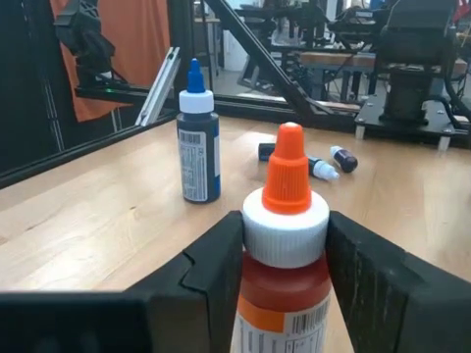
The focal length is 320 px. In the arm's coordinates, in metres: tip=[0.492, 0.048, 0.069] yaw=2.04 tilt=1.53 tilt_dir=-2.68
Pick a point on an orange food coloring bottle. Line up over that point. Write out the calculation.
Orange food coloring bottle: pixel (283, 293)
Where the gripper would land: (289, 230)
Error right in the picture ≈ -0.003 m
Error up in the picture ≈ -0.021 m
Picture right, in the arm's axes = (cos(yaw), sin(yaw)) = (cos(2.04), sin(2.04)) = (-0.452, 0.892)
Picture up, in the arm's axes = (-sin(yaw), cos(yaw)) = (-0.892, -0.452)
Move = error right * picture right + error up * picture up = -0.003 * (-0.452, 0.892) + (-0.021) * (-0.892, -0.452) = (0.020, 0.007) m
Goal = tip + move = (0.492, 0.048) + (0.020, 0.007) = (0.512, 0.055) m
Length of the move = sqrt(0.020^2 + 0.007^2) = 0.021 m
Lined up already (within 0.02 m)? 0.021 >= 0.02, so no
